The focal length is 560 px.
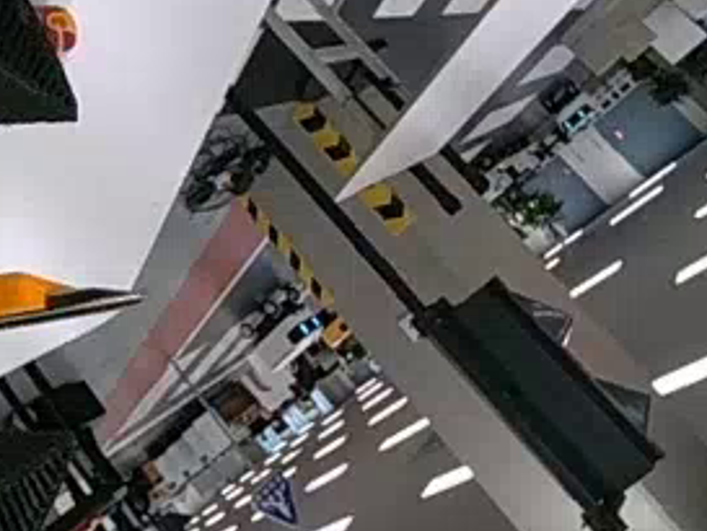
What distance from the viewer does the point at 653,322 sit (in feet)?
18.402

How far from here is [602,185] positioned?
1310.9cm

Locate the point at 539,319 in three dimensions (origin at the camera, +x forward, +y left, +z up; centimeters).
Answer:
(192.3, -60.2, -18.0)

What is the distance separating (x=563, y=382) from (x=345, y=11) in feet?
5.374

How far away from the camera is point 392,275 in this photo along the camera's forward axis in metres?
1.824

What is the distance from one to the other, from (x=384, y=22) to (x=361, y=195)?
804 millimetres

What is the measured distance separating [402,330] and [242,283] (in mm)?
2948

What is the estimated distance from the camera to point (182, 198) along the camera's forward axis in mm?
2565

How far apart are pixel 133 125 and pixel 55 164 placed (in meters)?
0.084

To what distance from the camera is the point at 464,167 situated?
284.0cm

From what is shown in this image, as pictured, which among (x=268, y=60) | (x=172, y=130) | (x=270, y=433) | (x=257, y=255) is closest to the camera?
(x=172, y=130)

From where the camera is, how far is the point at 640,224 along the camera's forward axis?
400.00 inches

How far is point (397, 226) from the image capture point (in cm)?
271.7

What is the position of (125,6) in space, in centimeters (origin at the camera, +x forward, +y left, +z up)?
(40.0, 16.8, 19.2)

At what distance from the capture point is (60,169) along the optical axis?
497mm

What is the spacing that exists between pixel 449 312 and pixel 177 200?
4.622ft

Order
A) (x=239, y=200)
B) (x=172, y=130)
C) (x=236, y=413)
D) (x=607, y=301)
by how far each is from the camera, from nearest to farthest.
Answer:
(x=172, y=130)
(x=239, y=200)
(x=607, y=301)
(x=236, y=413)

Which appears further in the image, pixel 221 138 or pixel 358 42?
pixel 221 138

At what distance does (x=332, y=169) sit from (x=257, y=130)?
0.857 metres

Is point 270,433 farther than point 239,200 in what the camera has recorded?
Yes

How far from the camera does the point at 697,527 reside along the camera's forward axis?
255.0 centimetres

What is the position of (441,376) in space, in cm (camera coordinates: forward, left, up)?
(279.4, -41.8, -54.4)
